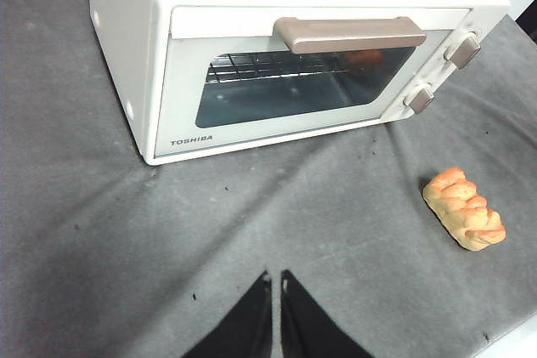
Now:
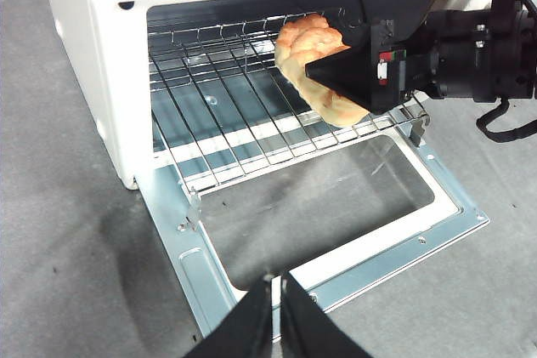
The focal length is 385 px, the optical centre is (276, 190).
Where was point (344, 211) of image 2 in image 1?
[330, 206]
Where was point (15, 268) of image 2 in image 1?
[42, 222]
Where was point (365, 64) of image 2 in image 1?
moved
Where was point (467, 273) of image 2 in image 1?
[432, 269]
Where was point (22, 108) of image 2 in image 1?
[53, 86]
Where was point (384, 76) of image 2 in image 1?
moved
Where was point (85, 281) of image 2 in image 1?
[102, 239]
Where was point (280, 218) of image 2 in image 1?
[274, 205]
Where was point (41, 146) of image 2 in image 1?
[69, 121]
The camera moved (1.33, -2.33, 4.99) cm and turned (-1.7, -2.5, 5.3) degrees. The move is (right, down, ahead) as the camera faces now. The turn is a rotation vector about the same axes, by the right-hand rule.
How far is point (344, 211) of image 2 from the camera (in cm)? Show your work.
Same point in image 1: (330, 206)
Lens distortion: small
Corrected for the turn = (330, 206) rotated by (1.7, 2.5, -5.3) degrees = (348, 189)
Shift in y = 189 - 211 = -22 px
Pixels from centre = 189 - 190 = -1 px
Depth = (focal length * move down - pixels from centre * move ahead) / shift = (385 * (-2.33) - (-1) * 4.99) / (-22) = (-897.05 - (-4.99)) / (-22) = -892.06 / (-22) = 40.5 cm
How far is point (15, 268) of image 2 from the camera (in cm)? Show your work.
Same point in image 1: (42, 222)
Lens distortion: small
Corrected for the turn = (42, 222) rotated by (1.7, 2.5, -5.3) degrees = (68, 230)
Shift in x = 68 - 15 = 53 px
Pixels from centre = 68 - 276 = -208 px
Depth = (focal length * move right - pixels from centre * move ahead) / shift = (385 * 1.33 - (-208) * 4.99) / 53 = (512.05 - (-1037.92)) / 53 = 1549.97 / 53 = 29.2 cm
